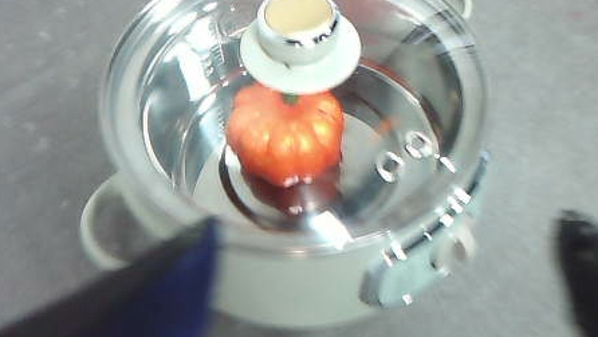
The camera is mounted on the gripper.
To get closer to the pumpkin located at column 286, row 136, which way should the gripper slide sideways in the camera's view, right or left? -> left
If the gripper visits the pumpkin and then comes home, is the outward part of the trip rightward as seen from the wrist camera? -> no
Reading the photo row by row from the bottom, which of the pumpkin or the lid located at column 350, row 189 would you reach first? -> the lid
